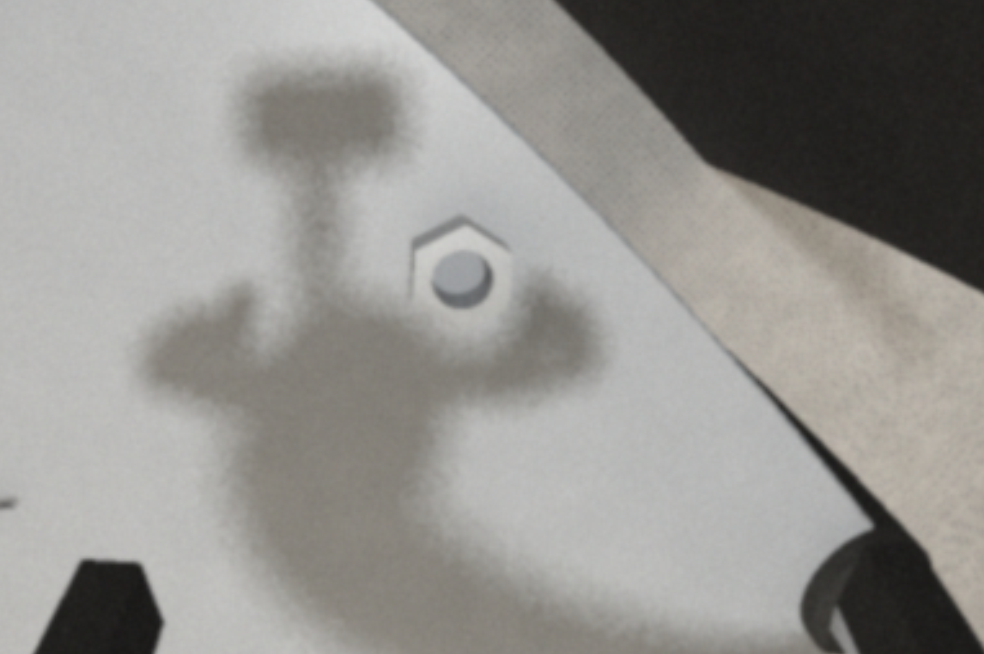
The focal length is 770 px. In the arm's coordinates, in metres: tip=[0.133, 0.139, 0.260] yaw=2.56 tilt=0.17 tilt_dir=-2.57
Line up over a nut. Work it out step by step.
Nut: pixel (472, 299)
Going straight down, the gripper lands at: (419, 216)
Gap right in the image ~ 0.021 m
Gap up in the image ~ -0.033 m
Image right, in the arm's axes = (cos(yaw), sin(yaw)) = (cos(2.56), sin(2.56)) = (-0.836, 0.549)
Image up, in the arm's axes = (-sin(yaw), cos(yaw)) = (-0.549, -0.836)
Move = gap right * image right + gap up * image up = 0.021 * (-0.836, 0.549) + (-0.033) * (-0.549, -0.836) = (0.001, 0.039) m
New position = tip + move = (0.133, 0.139) + (0.001, 0.039) = (0.134, 0.178) m
Distance to move = sqrt(0.001**2 + 0.039**2) = 0.039 m
Lined up before moving (within 0.02 m)? 0.039 >= 0.02, so no
